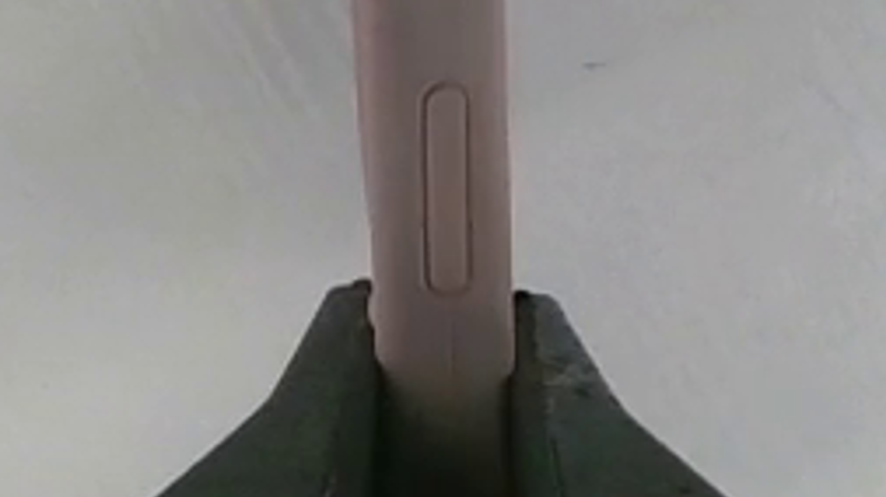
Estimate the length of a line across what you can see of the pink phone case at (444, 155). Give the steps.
True size ≈ 1.2 cm
Edge pixels: (365, 160), (504, 152)
Size in the image = √((504 - 365)² + (160 - 152)²) = 139 px
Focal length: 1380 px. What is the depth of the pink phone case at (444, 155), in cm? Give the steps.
Distance from the camera = focal length · true size / size in the image = 1380 · 1.2 / 139 = 11.9 cm
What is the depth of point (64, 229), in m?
0.255
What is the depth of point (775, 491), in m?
0.248
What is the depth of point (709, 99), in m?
0.227
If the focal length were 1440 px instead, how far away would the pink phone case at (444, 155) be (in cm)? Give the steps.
Distance from the camera = focal length · true size / size in the image = 1440 · 1.2 / 139 = 12.4 cm
